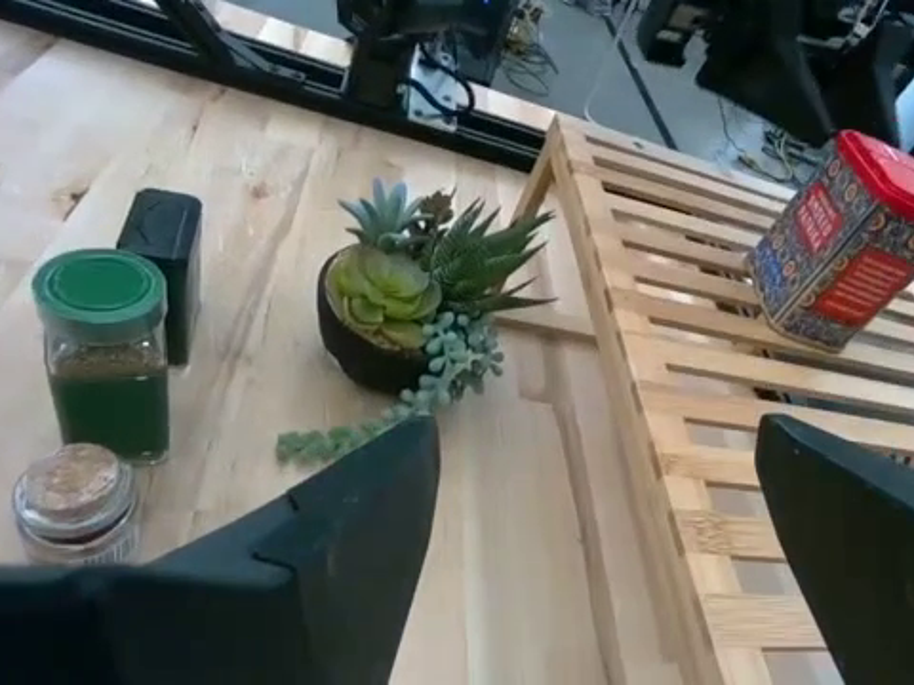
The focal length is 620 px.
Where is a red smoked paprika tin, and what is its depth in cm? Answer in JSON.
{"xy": [865, 227], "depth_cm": 24.7}
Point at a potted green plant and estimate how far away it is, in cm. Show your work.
Position in the image: (412, 286)
Edge pixels: (319, 312), (501, 356)
Span in the image = √((501 - 319)² + (356 - 312)²) = 187 px
Actual span ≈ 10.9 cm
Distance = focal length · actual span / span in the image = 620 · 10.9 / 187 = 36.1 cm
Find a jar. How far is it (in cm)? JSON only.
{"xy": [98, 286], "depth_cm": 24.5}
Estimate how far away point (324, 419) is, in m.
0.364
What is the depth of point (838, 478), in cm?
8.1
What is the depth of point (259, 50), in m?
0.589
